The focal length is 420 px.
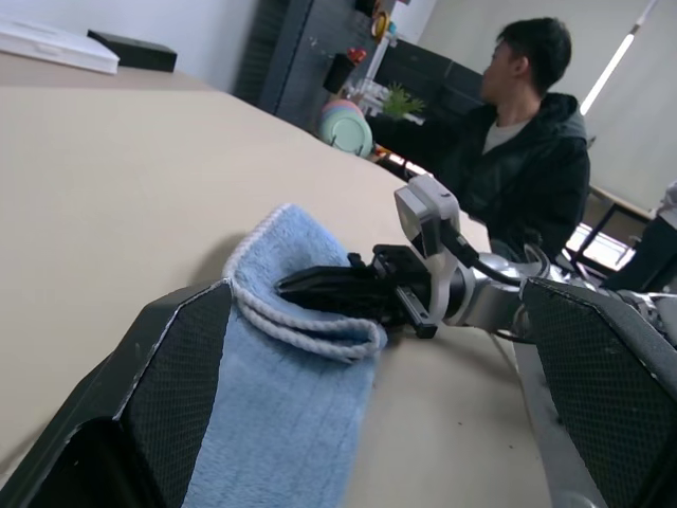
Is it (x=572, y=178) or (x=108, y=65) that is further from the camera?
(x=572, y=178)

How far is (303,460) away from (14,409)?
11.8 centimetres

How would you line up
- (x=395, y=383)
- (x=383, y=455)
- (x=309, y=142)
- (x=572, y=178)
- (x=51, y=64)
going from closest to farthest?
(x=383, y=455)
(x=395, y=383)
(x=51, y=64)
(x=309, y=142)
(x=572, y=178)

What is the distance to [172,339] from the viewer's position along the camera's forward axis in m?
0.071

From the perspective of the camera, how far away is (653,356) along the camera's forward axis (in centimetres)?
6.4

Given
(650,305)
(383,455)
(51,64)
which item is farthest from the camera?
(51,64)

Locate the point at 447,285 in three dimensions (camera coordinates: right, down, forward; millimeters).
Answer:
(76, 21, 296)

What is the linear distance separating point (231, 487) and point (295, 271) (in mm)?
164

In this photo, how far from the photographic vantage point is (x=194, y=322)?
0.263ft

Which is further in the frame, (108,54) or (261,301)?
(108,54)

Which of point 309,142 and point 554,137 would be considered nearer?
point 309,142

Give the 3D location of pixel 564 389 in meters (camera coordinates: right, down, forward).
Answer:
(0.045, 0.027, 0.083)

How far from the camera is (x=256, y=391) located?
0.206 m

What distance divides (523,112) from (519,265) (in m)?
0.900

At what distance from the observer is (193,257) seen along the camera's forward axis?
0.973ft

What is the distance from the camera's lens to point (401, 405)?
0.840 feet

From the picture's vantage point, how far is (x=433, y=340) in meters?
0.345

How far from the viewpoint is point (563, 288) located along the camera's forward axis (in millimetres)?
88

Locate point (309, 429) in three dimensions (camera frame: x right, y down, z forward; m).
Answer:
(-0.015, 0.085, 0.202)

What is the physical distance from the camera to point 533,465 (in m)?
0.261

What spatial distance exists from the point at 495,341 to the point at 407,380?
0.476 ft

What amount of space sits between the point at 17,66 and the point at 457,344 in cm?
59.5

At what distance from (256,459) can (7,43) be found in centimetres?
61.0
